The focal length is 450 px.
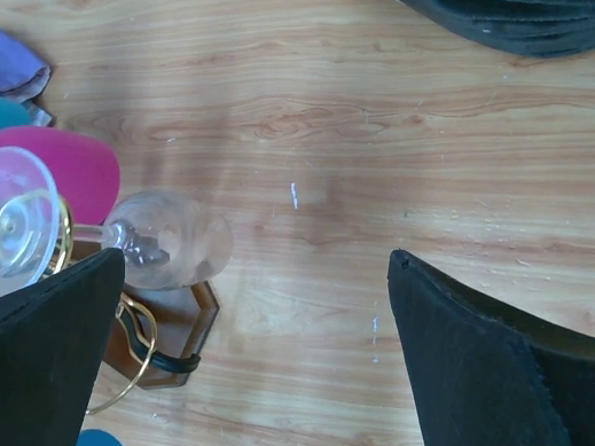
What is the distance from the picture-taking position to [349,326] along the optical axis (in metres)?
0.42

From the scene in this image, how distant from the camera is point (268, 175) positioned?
17.80 inches

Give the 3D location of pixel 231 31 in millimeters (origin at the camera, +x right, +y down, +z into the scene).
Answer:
(-73, -209, 474)

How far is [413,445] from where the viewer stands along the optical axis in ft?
1.32

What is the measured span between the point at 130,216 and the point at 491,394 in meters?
0.24

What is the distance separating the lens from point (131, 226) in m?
0.27

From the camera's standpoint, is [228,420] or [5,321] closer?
[5,321]

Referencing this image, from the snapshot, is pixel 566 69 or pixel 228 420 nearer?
pixel 566 69

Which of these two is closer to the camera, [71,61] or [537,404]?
[537,404]

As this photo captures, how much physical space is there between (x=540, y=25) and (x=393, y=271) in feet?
0.83

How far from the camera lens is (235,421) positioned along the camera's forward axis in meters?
0.44

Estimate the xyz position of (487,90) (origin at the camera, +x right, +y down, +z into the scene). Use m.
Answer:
(0.171, -0.120, 0.404)

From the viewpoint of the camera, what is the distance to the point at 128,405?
475mm

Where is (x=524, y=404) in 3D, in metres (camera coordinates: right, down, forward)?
(0.036, 0.029, 0.074)

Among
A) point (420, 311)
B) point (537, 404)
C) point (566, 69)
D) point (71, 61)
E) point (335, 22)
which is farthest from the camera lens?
point (71, 61)

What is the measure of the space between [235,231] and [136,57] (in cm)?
24.1

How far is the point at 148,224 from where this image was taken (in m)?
0.28

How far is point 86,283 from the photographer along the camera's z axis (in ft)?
0.39

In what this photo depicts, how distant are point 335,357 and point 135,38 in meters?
0.42

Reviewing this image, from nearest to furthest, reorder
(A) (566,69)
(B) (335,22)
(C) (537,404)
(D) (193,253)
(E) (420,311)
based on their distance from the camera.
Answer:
(C) (537,404) < (E) (420,311) < (D) (193,253) < (A) (566,69) < (B) (335,22)

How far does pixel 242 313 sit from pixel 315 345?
0.08 m

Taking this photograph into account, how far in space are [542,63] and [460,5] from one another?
0.457ft

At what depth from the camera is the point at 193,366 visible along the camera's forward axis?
394 millimetres
